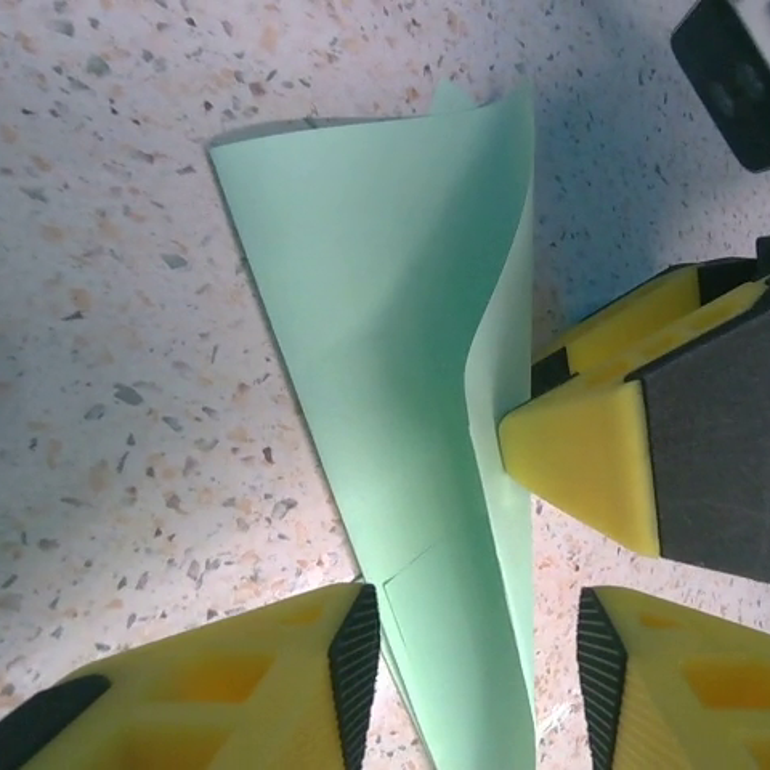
The paper at x=392, y=321: how far in front of the fingers, along the direction the hand points? Tell me briefly.
Answer:
Approx. 73 millimeters.
In this wrist-cam shot, is the paper at x=392, y=321 on the left or the right side of the fingers? Tell me briefly.
Answer:
Left, judging by the image.
image from the wrist: is it up or down to get on the paper at x=392, y=321
Answer in a sentence.
Answer:
Nudge it up.
